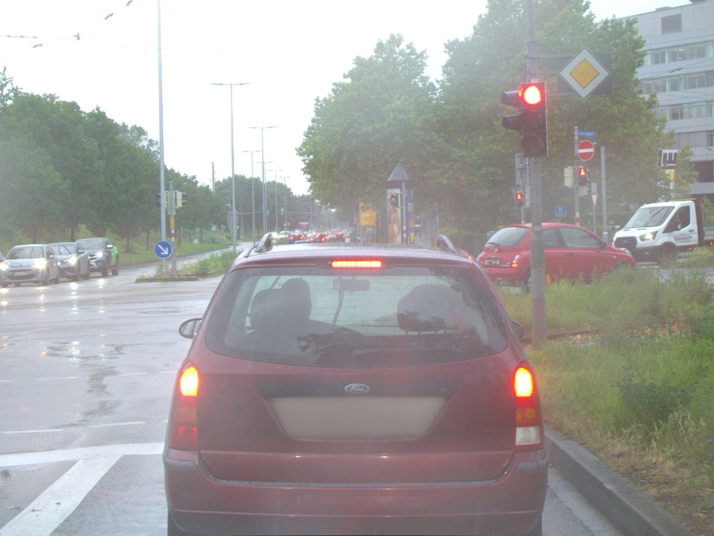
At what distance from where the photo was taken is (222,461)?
6056 mm

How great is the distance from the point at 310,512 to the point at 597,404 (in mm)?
5729

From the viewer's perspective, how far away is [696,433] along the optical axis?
30.6ft

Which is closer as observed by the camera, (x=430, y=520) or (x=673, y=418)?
(x=430, y=520)

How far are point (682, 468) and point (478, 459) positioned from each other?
10.2 ft

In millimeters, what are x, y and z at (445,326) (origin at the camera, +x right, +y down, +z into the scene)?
(357, 235, 6153)

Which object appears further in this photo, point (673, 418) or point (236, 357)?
point (673, 418)

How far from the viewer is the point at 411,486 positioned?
6.08 m

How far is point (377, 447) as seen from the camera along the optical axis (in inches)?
239

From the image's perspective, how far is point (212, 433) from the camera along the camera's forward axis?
6.15 metres

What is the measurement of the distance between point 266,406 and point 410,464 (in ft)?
2.03

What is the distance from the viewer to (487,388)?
608cm

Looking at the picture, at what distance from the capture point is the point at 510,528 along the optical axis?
6.05m

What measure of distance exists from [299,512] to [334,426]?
1.19ft

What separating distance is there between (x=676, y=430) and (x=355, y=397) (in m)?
3.98

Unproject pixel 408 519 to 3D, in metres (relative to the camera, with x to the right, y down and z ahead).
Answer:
(0.20, 0.99, 6.06)

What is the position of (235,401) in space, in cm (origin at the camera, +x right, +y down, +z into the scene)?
(-49, 53, 613)

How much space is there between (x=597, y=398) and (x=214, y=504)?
235 inches

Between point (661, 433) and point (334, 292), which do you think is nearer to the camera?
point (334, 292)

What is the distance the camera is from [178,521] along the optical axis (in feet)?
20.0

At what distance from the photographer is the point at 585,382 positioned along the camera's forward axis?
1230cm
